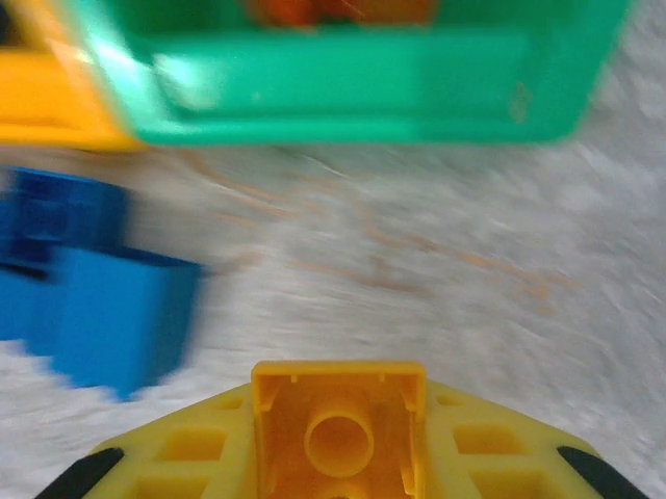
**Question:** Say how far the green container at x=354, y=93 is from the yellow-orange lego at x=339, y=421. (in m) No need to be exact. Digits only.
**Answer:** 0.08

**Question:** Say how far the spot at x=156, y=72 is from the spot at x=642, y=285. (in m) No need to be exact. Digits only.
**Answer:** 0.15

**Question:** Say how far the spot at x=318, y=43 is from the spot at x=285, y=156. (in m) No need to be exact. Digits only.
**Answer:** 0.05

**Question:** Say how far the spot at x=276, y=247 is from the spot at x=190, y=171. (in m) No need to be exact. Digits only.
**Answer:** 0.04

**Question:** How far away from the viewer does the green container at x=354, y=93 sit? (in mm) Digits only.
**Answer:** 102

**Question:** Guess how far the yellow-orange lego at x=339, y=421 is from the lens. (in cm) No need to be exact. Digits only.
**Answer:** 8

